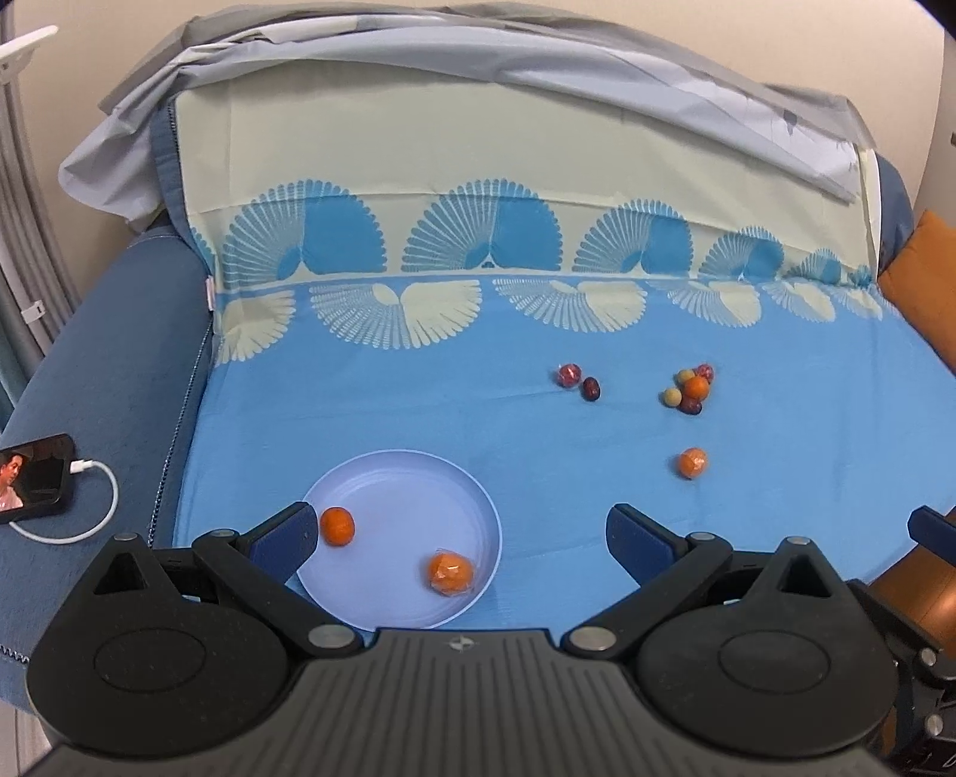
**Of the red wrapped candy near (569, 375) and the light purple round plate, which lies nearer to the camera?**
the light purple round plate

